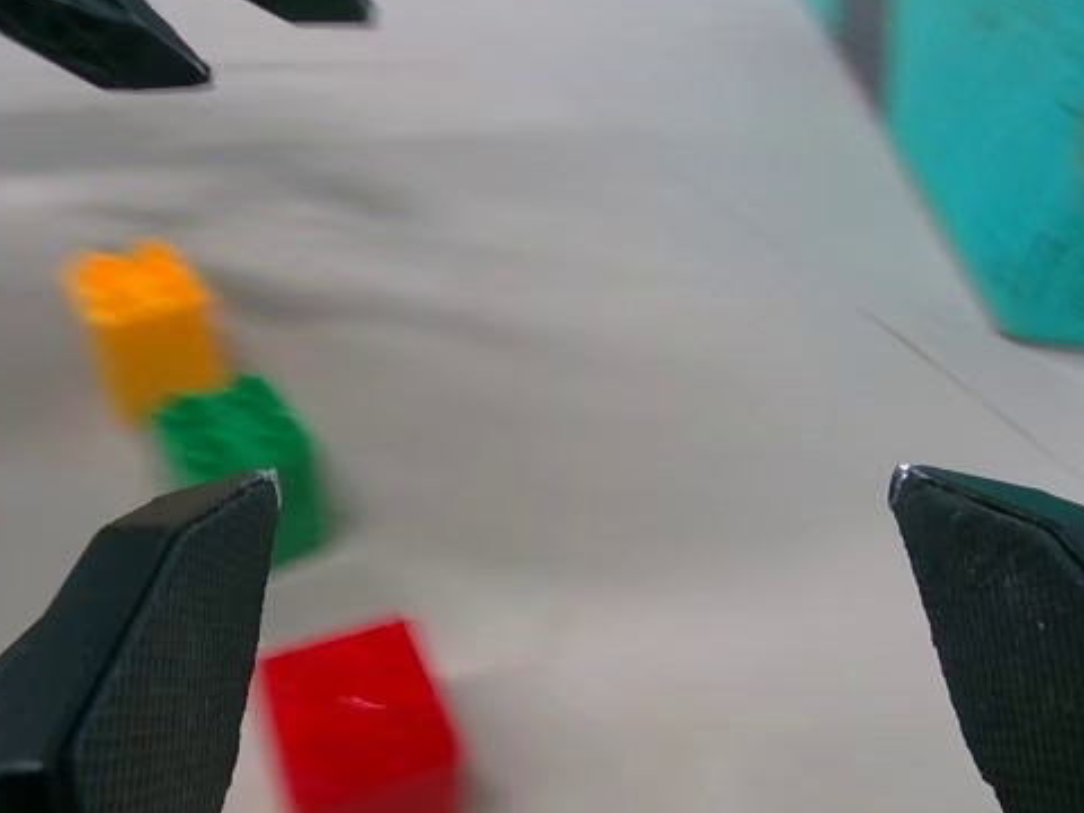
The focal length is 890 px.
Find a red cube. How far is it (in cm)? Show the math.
Location: (364, 735)
Endpoints: (283, 776), (452, 728)
Span in the image = √((452 − 283)² + (776 − 728)²) = 176 px
Real span ≈ 2.7 cm
Distance = focal length × real span / span in the image = 890 × 2.7 / 176 = 13.7 cm
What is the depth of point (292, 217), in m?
0.334
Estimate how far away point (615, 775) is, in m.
0.177
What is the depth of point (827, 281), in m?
0.329
